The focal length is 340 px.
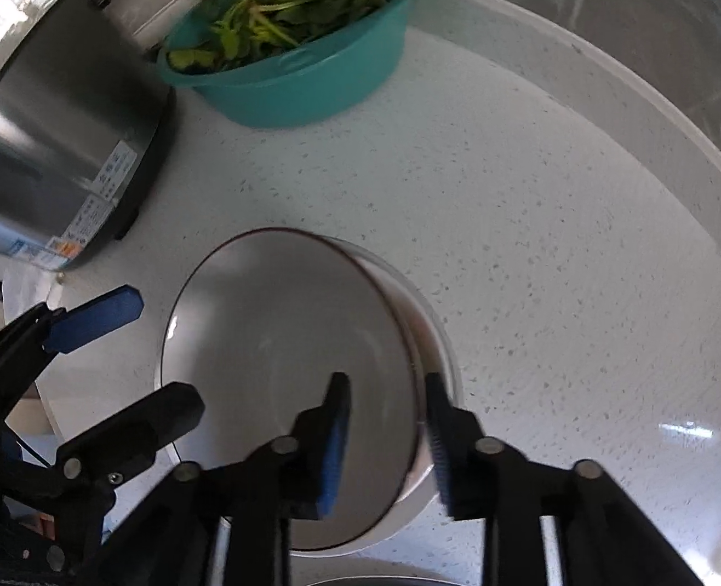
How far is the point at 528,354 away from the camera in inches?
6.77

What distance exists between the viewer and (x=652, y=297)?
0.160 meters

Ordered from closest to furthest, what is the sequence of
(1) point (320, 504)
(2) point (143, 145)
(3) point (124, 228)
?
(1) point (320, 504) < (2) point (143, 145) < (3) point (124, 228)

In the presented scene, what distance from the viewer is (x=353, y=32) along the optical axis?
0.137 metres

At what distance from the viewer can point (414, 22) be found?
0.747 feet

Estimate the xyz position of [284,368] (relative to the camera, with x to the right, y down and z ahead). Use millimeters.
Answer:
(-41, 40, 171)

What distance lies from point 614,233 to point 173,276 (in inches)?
12.38

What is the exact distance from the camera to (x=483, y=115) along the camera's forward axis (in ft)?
0.674

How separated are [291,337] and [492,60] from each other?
26.1 centimetres

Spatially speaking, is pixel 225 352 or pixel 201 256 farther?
pixel 201 256

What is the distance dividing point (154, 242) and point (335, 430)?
9.21 inches

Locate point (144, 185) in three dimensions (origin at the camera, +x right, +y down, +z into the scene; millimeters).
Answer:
(-187, -92, 235)

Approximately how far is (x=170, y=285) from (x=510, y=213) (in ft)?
0.800

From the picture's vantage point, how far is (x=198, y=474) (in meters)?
0.069

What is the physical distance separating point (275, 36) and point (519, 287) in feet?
0.712

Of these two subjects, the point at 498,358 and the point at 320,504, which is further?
the point at 498,358

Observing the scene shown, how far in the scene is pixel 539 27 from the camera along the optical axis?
0.506ft

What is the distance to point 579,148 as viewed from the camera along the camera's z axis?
188mm

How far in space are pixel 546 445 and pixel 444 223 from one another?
14.8cm

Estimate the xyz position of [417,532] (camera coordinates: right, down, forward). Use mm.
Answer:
(32, 144, 162)

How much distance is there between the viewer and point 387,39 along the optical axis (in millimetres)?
164

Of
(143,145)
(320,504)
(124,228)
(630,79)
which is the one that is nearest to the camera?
(320,504)

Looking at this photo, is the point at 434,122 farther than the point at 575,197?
Yes
